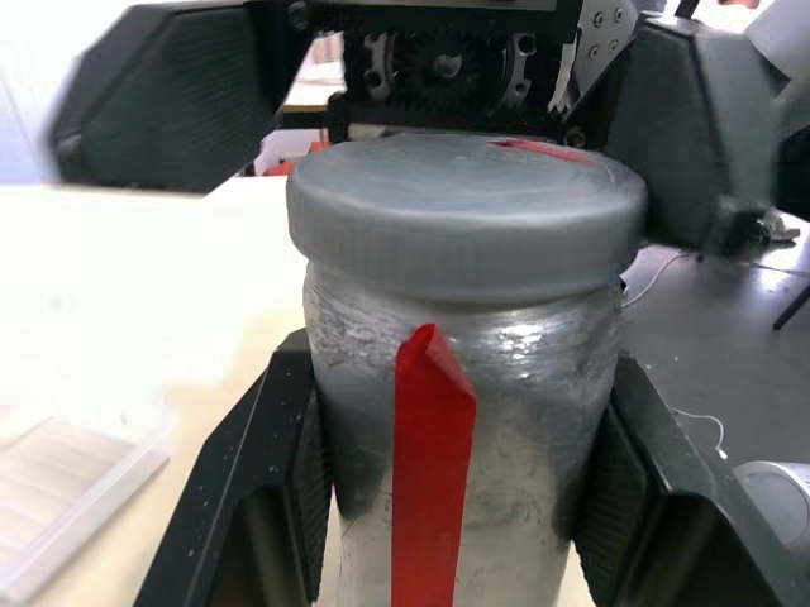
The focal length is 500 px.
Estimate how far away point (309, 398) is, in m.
0.069
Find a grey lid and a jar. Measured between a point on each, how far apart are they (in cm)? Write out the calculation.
Grey lid: at (451, 218), depth ≈ 5.3 cm
Jar: at (490, 239), depth ≈ 5.3 cm
Difference across the image ≈ 0.5 cm
Depth difference = 5.3 − 5.3 = 0.0 cm
Total distance = √(difference across the image² + depth difference²) = √(0.5² + 0.0²) = 0.5 cm
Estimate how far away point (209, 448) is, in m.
0.064
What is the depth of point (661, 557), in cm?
6.1
